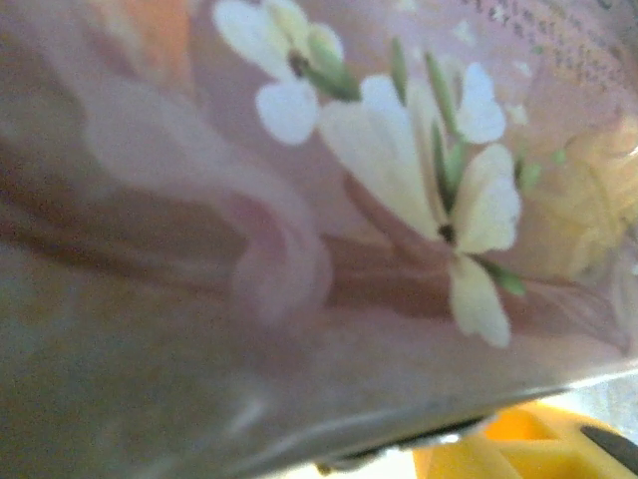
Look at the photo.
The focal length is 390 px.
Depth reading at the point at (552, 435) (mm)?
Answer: 62 millimetres
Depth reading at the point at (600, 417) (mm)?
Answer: 212 millimetres
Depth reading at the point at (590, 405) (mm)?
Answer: 208 millimetres
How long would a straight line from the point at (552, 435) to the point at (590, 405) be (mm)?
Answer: 191 millimetres
